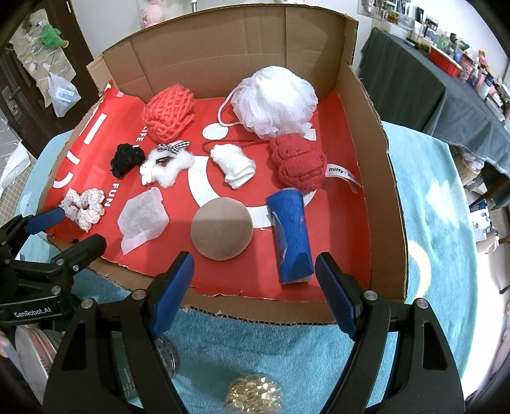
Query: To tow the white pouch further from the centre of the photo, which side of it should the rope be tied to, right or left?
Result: left
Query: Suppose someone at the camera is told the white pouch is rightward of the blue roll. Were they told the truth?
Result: no
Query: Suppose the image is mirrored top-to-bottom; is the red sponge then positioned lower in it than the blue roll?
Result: yes
